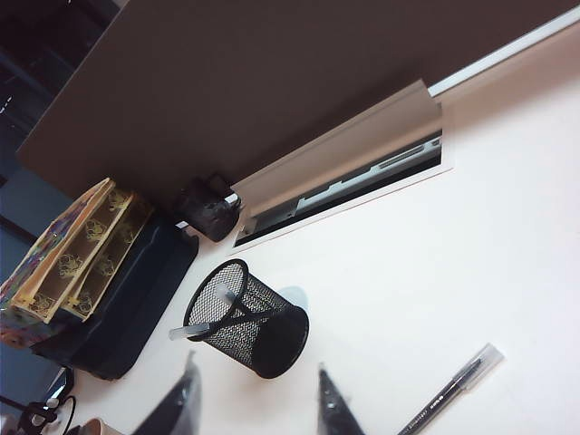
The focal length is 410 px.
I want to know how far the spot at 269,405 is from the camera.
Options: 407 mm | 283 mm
407 mm
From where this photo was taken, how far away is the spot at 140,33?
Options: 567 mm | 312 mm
567 mm
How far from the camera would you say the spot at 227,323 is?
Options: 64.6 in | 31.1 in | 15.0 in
15.0 in
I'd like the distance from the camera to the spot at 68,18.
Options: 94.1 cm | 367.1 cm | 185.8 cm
367.1 cm
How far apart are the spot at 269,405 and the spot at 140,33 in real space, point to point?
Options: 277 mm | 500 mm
500 mm
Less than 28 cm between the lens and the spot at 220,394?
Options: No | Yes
No
